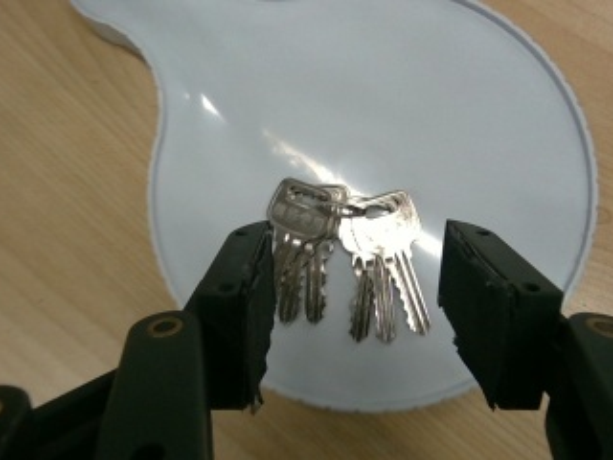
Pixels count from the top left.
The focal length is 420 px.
How far is the spot at (x=525, y=307) from me, looking through this camera?
(A) 4 centimetres (B) 7 centimetres (C) 2 centimetres
B
Please tell me the depth of the spot at (x=129, y=357) as seen from the camera.
(A) 3 centimetres (B) 6 centimetres
B
Checking: how far is the spot at (x=376, y=403) from my camera right now?
(A) 10 centimetres (B) 14 centimetres
B
